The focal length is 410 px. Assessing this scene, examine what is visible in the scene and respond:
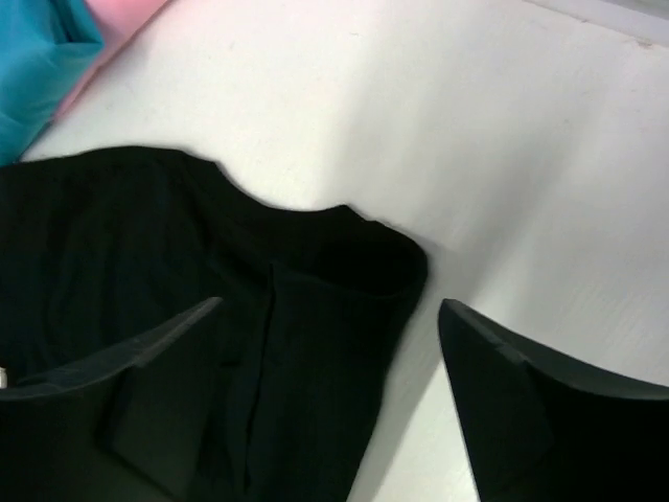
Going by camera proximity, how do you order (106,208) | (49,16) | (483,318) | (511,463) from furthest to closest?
(106,208)
(49,16)
(483,318)
(511,463)

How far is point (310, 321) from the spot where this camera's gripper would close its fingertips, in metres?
0.12

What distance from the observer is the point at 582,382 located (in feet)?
0.23

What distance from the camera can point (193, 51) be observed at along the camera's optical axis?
304 mm

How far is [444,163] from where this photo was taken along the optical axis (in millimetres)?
229

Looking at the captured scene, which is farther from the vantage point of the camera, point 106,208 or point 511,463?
point 106,208

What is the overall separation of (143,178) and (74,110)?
113 mm

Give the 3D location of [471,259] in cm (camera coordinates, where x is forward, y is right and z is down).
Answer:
(22.4, 7.6, 0.6)

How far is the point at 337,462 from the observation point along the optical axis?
0.26 metres

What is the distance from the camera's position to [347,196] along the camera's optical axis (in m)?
0.26

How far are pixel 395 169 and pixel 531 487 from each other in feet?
0.61

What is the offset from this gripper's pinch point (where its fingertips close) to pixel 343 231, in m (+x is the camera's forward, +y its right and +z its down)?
(0.107, 0.010, -0.030)

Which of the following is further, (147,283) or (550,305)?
(147,283)

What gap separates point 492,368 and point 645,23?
0.621 feet

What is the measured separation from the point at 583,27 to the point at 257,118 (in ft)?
0.64

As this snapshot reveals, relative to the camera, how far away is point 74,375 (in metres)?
0.08

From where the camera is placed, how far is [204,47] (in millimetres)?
300

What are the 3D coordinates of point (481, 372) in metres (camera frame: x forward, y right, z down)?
(0.104, 0.038, 0.031)

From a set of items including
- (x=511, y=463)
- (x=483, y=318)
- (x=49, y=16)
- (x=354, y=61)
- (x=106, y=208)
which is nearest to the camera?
(x=511, y=463)

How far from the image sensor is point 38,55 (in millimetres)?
297

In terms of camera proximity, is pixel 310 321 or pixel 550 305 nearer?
pixel 550 305

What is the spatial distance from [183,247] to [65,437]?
10.30 inches

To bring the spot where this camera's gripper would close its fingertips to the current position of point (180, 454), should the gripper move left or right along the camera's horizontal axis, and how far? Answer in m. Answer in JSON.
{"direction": "left", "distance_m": 0.037}

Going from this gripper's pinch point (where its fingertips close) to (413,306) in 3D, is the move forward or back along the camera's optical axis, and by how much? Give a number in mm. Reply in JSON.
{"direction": "forward", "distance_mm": 89}

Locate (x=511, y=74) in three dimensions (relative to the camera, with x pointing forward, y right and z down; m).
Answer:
(0.212, 0.093, -0.091)

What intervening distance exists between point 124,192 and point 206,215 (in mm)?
88

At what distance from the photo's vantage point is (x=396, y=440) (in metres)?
0.25
